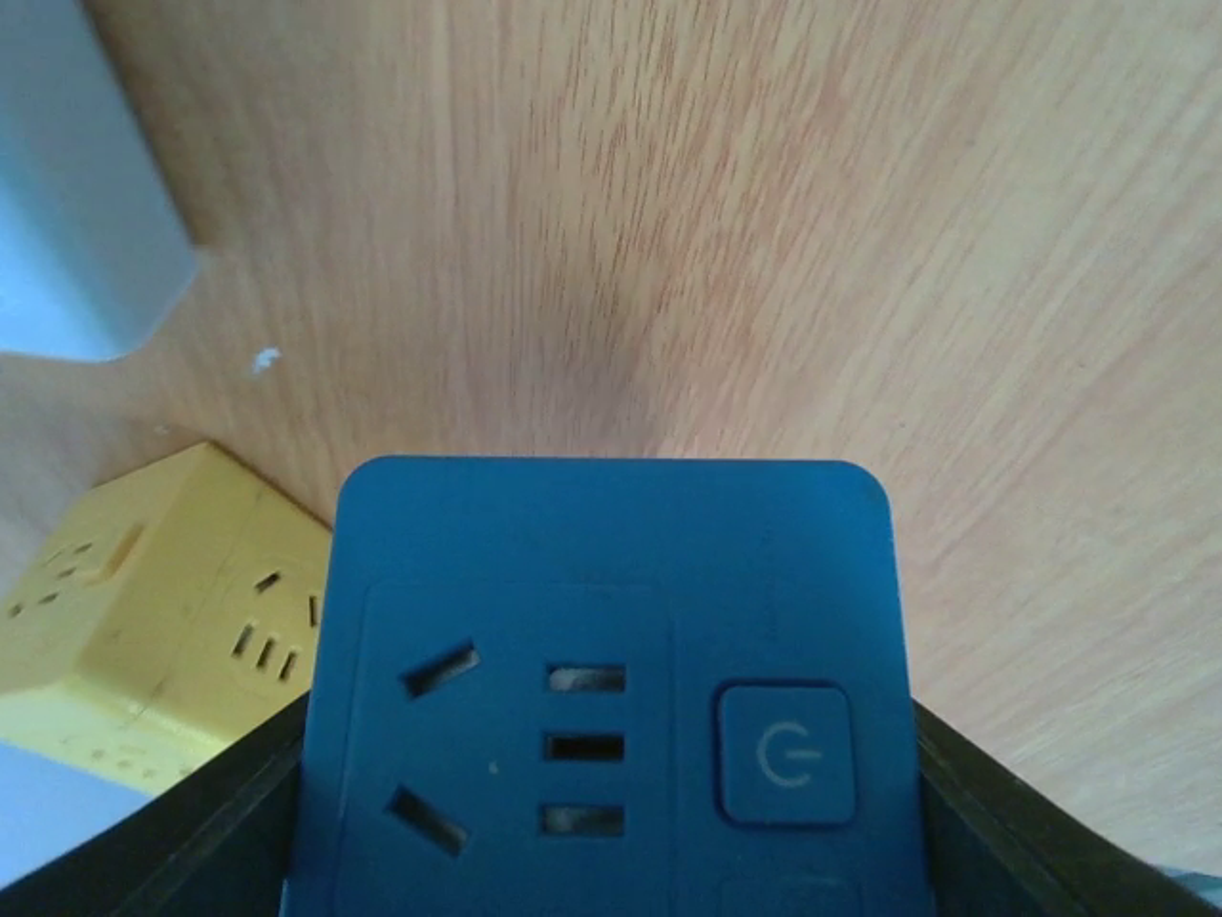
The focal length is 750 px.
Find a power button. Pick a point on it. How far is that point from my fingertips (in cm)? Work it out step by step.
Where the fingertips would meet: pixel (609, 717), depth ≈ 9.5 cm
Power button: pixel (787, 740), depth ≈ 6.9 cm
Forward = object depth − fingertip depth = 6.9 − 9.5 = -2.6 cm
Right of the fingertips ≈ 1.6 cm
Down from the fingertips ≈ -0.7 cm
Total distance = √(forward² + right² + down²) = √((-2.6)² + 1.6² + (-0.7)²) = 3.1 cm
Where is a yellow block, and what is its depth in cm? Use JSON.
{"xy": [159, 629], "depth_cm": 14.5}
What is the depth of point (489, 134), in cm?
10.5
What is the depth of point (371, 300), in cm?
13.1
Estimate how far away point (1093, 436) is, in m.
0.135
